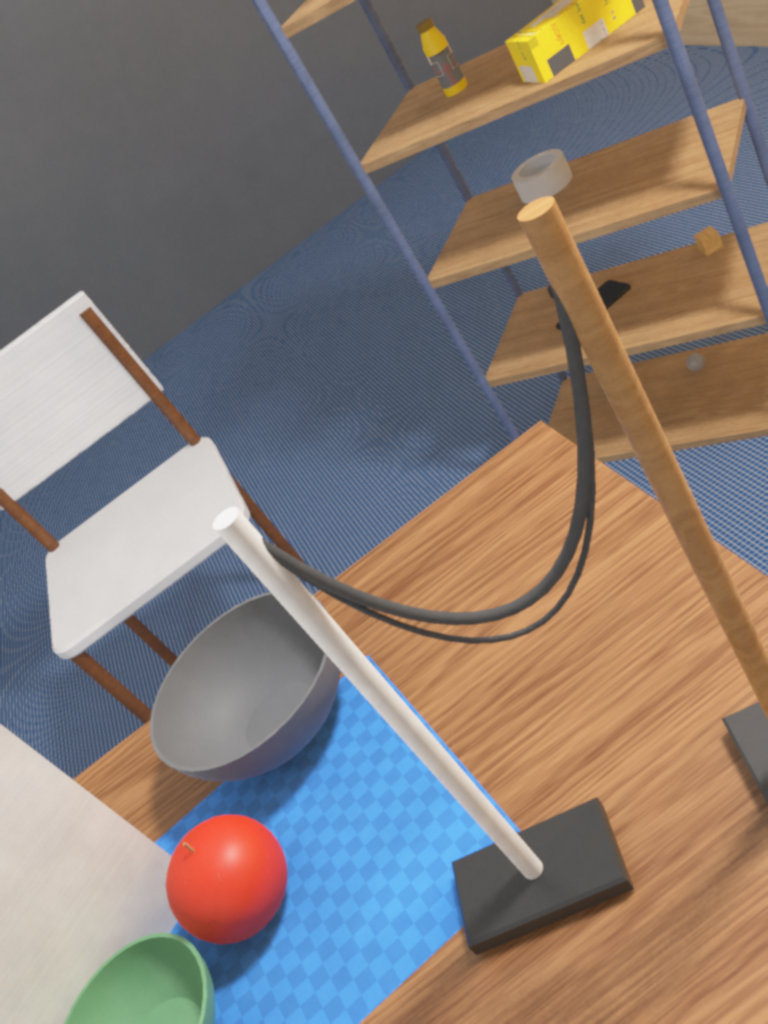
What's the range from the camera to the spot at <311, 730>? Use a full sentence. In camera coordinates, the spot at <311, 730> has a depth of 72.9 centimeters.
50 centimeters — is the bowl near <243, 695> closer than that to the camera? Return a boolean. False
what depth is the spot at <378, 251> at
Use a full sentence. Measured from the camera, the spot at <378, 251> is 357.9 centimeters away.
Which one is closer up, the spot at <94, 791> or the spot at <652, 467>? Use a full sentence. In the depth comparison of the spot at <94, 791> and the spot at <652, 467>, the closer one is the spot at <652, 467>.
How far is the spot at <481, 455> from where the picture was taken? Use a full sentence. From the lens, the spot at <481, 455> is about 228.9 centimeters away.
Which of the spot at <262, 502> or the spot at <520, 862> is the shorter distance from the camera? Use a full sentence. Between the spot at <262, 502> and the spot at <520, 862>, the one that comes first in depth is the spot at <520, 862>.
